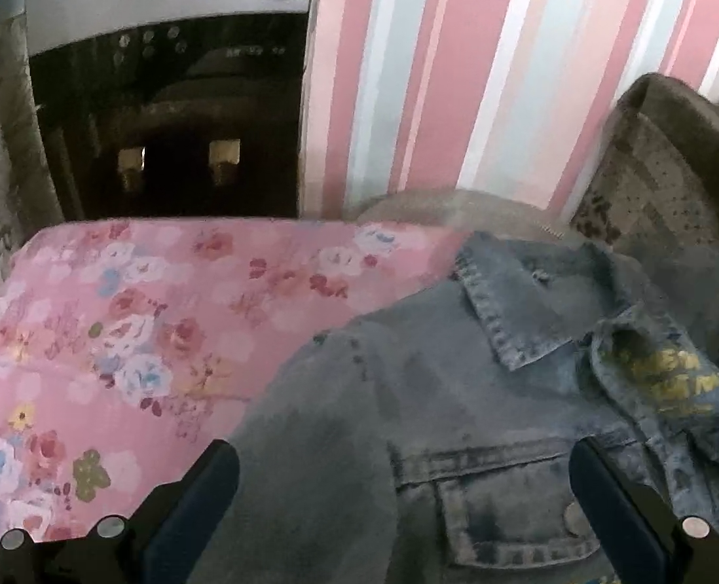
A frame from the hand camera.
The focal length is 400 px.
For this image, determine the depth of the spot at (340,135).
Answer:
76.8 centimeters.
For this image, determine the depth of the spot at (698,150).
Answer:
48.9 centimeters.
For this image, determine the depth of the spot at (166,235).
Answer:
32.4 centimeters.
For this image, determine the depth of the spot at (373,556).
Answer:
11.8 centimeters.
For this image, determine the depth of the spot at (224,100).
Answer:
41.2 centimeters.
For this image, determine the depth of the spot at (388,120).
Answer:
74.6 centimeters.
